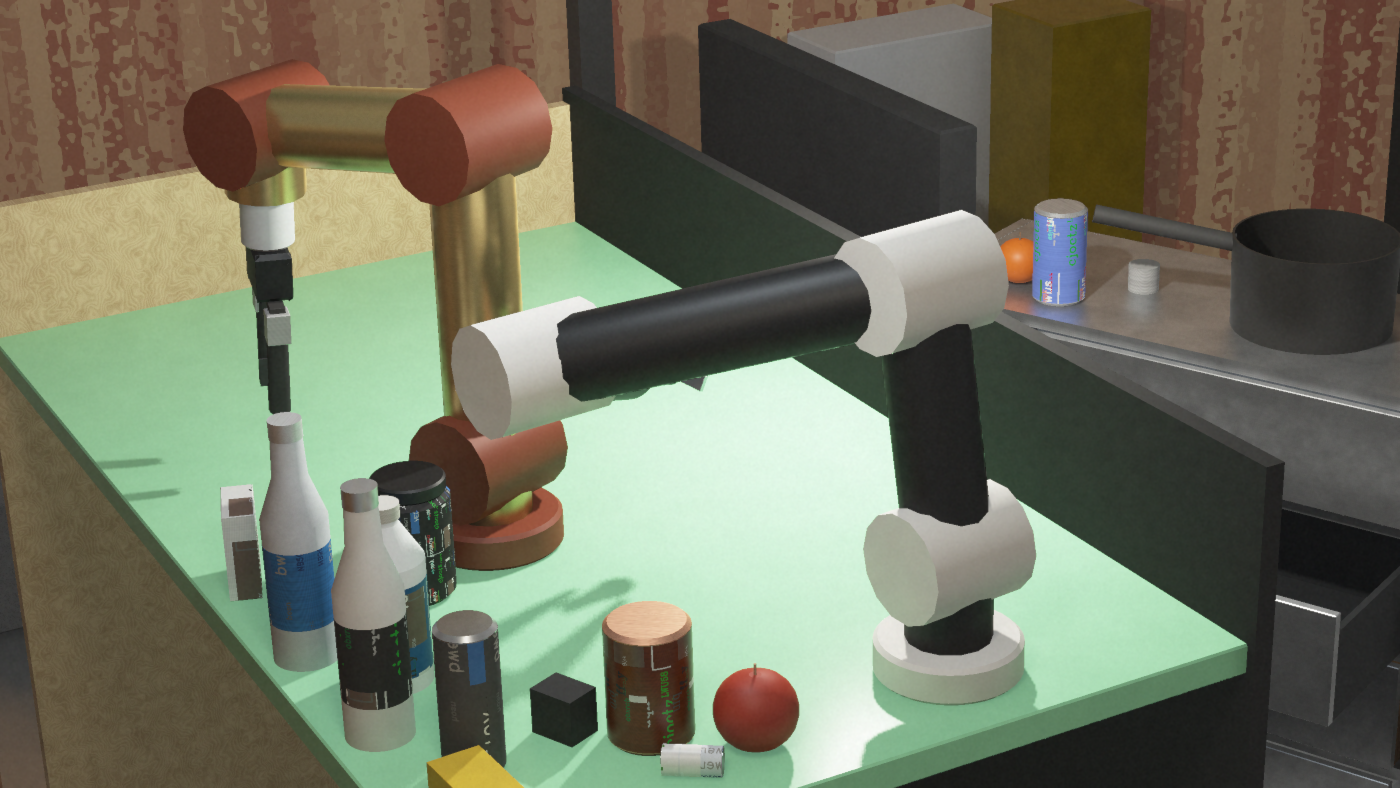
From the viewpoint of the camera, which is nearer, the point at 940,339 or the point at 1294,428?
the point at 940,339

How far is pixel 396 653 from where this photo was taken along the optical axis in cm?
213.3

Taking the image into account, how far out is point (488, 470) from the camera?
2411 mm

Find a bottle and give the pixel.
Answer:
[296,554]

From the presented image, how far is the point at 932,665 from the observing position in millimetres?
2196

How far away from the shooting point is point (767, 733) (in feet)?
6.92

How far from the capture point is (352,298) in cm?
314.4

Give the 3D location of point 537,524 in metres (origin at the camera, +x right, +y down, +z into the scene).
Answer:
(-0.155, 0.125, 2.470)

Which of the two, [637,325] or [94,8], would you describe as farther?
[94,8]

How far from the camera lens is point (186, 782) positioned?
3381mm

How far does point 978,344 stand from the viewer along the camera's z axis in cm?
257.4

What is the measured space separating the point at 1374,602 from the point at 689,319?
3.725ft

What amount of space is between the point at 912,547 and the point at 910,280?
0.761 ft

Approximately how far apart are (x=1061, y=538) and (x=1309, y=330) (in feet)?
2.32

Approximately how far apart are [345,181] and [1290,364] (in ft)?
3.83

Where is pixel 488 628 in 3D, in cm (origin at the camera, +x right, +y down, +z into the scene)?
(-16.9, 18.8, 207.0)

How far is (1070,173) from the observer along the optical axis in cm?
481.8

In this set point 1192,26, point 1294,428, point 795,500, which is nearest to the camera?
point 795,500
